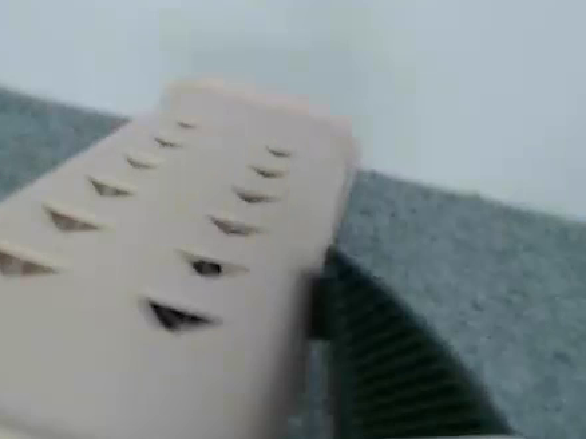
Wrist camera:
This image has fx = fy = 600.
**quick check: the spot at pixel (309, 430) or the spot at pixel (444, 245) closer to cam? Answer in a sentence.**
For the spot at pixel (309, 430) versus the spot at pixel (444, 245), closer to the camera is the spot at pixel (309, 430).

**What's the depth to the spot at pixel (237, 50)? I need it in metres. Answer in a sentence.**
In this image, the depth of the spot at pixel (237, 50) is roughly 0.333m.

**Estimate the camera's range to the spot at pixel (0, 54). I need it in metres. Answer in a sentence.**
Measured from the camera, the spot at pixel (0, 54) is 0.336m away.

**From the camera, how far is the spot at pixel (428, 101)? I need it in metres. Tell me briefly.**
The spot at pixel (428, 101) sits 0.344m from the camera.

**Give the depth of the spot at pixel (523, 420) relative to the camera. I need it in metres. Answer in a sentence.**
Relative to the camera, the spot at pixel (523, 420) sits at a depth of 0.303m.

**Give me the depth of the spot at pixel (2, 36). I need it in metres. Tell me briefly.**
The depth at the spot at pixel (2, 36) is 0.332m.

